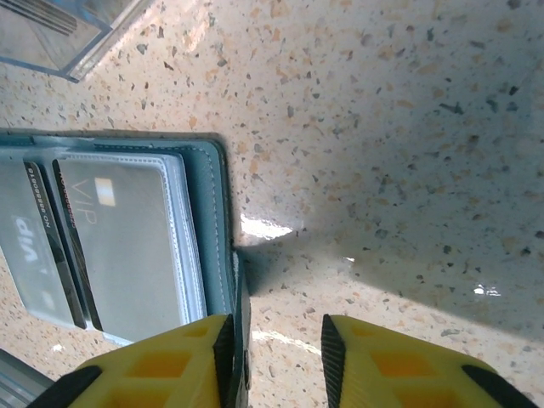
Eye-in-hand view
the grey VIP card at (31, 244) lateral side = left
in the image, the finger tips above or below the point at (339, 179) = below
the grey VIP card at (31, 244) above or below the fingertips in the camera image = above
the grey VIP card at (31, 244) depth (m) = 0.162
